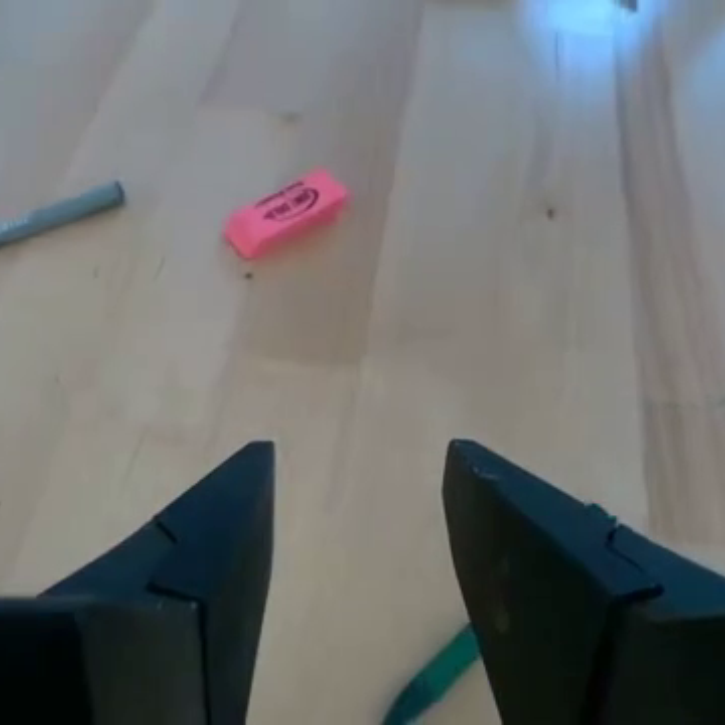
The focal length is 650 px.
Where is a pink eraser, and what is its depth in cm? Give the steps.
Location: (305, 204)
Opposite edges: (232, 243), (340, 185)
Size in pixels = √((340 − 232)² + (243 − 185)²) = 123 px
Real size ≈ 5.1 cm
Depth = focal length × real size ÷ size in pixels = 650 × 5.1 ÷ 123 = 27.0 cm
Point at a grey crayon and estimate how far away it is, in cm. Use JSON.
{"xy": [99, 200], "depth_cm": 27.2}
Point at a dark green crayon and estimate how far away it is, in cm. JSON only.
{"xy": [448, 665], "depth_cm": 17.9}
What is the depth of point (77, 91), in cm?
31.7
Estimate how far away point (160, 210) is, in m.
0.274
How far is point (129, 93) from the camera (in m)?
0.315
